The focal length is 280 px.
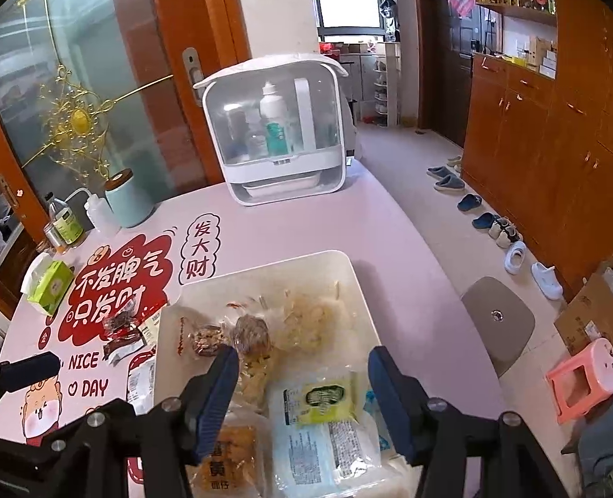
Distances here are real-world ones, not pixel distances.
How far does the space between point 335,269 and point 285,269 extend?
6.3cm

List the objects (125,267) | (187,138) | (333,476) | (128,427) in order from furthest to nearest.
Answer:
(187,138), (125,267), (333,476), (128,427)

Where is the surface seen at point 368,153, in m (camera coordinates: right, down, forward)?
(0.555, -0.870, 2.320)

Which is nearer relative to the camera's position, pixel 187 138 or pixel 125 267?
pixel 125 267

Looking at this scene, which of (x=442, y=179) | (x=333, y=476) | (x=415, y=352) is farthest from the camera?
(x=442, y=179)

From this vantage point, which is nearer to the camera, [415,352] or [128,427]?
[128,427]

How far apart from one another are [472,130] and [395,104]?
1.339 meters

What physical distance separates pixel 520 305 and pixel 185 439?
3.043 feet

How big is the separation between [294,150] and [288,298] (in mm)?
296

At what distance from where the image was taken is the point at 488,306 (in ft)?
2.178

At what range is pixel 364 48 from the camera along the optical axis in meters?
2.390

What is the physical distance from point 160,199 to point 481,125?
196.8 cm

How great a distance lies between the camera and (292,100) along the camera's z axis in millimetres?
467

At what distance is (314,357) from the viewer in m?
0.319

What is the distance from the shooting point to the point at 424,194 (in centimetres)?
179.3

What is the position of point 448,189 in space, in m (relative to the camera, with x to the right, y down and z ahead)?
(1.059, -0.473, 1.826)

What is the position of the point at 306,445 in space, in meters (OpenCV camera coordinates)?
(0.001, 0.182, 0.207)

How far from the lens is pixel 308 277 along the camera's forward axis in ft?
1.168

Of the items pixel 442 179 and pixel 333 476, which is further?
pixel 442 179

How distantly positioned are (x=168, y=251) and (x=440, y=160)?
2.375m

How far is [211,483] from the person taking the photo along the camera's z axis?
17.7 cm

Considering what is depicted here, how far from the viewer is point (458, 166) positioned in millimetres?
1994

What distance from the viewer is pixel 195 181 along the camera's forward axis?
0.729 m
